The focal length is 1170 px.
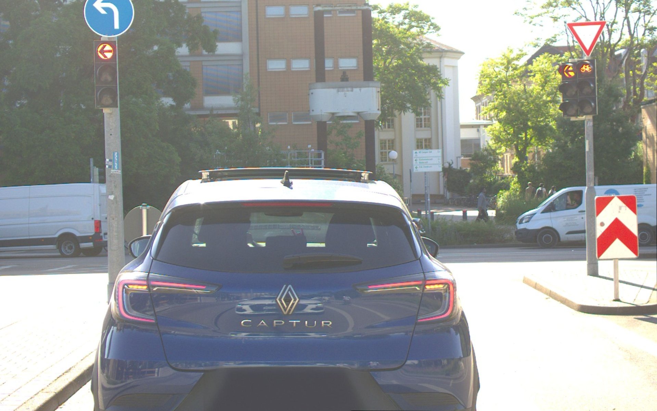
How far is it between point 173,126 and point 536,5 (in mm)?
22407

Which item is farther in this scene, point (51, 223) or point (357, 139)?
point (357, 139)

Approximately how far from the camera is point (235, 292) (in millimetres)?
5041

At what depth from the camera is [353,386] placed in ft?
16.2

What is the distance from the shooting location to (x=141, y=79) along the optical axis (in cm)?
5358

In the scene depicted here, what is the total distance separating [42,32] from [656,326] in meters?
41.0

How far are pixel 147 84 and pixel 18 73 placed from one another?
19.1 ft

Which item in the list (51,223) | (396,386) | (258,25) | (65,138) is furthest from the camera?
(258,25)

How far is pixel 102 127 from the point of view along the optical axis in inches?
2045

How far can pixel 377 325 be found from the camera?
5021mm

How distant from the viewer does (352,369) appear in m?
4.98

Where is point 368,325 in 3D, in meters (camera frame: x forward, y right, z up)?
(5.01, 0.18, -0.53)

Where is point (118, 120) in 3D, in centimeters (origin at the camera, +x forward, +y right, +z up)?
(5285, -935, 362)

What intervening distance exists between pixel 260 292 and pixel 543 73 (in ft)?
252

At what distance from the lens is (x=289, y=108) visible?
79.8 m

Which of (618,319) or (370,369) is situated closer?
(370,369)

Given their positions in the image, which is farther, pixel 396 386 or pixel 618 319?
pixel 618 319

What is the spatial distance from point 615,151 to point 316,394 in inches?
1405

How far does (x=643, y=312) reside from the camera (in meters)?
13.6

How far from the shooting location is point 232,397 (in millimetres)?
4946

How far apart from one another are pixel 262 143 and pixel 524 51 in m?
41.6

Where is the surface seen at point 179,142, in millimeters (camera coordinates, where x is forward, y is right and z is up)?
(55394, -6942, 2735)

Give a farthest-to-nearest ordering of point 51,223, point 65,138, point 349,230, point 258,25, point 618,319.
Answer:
1. point 258,25
2. point 65,138
3. point 51,223
4. point 618,319
5. point 349,230
